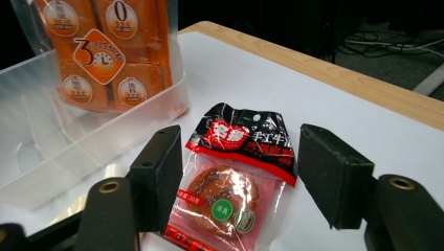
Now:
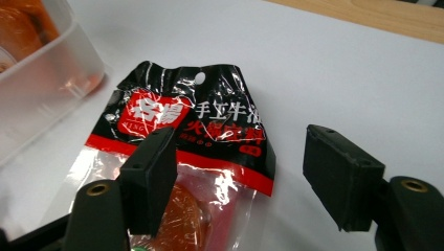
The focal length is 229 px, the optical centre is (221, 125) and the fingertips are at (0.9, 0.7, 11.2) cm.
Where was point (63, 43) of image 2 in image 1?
[175, 88]
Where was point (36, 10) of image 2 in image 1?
[163, 66]
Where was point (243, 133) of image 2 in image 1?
[281, 151]
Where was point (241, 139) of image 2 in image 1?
[279, 155]
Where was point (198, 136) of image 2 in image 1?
[254, 150]
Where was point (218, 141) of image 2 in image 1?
[266, 154]
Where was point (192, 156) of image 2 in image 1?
[250, 160]
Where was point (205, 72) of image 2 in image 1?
[260, 114]
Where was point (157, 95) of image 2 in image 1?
[228, 124]
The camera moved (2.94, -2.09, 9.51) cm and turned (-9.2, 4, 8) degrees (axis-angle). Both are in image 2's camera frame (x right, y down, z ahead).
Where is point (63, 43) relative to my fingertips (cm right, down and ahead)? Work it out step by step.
Same point in image 1: (175, 88)
Lens distortion: small
With the camera's turn undone = (175, 88) rotated by (9.2, -4, -8) degrees = (148, 56)
Parallax in x = 148 - 63 = 85 px
Pixels from centre = 148 - 221 = -73 px
Depth = (focal length · move right - pixels from centre · move ahead) / parallax = (229 · 2.94 - (-73) · 9.51) / 85 = (673.26 - (-694.23)) / 85 = 1367.49 / 85 = 16.1 cm
Right of the camera ≈ -11.3 cm
Down from the camera ≈ -5.9 cm
From the fingertips = (right, down, depth) - fingertips = (-11.3, -5.9, 16.1) - (0.9, 0.7, 11.2) = (-12.2, -6.6, 4.9) cm
Is that point where the fingertips would close? no
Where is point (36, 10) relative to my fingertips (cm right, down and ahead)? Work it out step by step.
Same point in image 1: (163, 66)
Lens distortion: small
With the camera's turn undone = (163, 66) rotated by (9.2, -4, -8) degrees = (131, 34)
Parallax in x = 131 - 36 = 95 px
Pixels from centre = 131 - 221 = -90 px
Depth = (focal length · move right - pixels from centre · move ahead) / parallax = (229 · 2.94 - (-90) · 9.51) / 95 = (673.26 - (-855.9)) / 95 = 1529.16 / 95 = 16.1 cm
Right of the camera ≈ -13.2 cm
Down from the camera ≈ -8.2 cm
From the fingertips = (right, down, depth) - fingertips = (-13.2, -8.2, 16.1) - (0.9, 0.7, 11.2) = (-14.1, -8.9, 4.9) cm
Is that point where the fingertips would close? no
